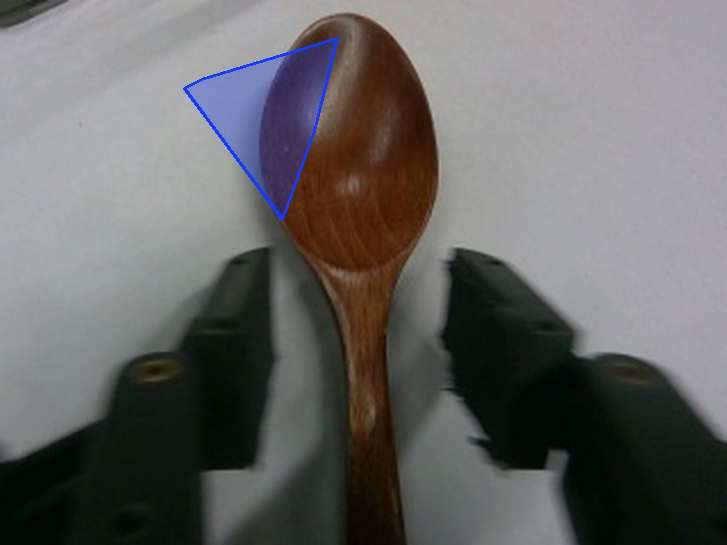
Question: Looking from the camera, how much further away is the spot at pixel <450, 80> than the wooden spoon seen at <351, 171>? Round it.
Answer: 5cm.

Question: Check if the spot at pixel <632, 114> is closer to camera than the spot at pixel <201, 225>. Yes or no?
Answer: No.

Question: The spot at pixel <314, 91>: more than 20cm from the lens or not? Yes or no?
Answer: No.

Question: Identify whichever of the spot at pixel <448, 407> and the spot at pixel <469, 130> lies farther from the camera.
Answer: The spot at pixel <469, 130>.

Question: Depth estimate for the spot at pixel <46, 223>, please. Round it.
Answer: 11cm.

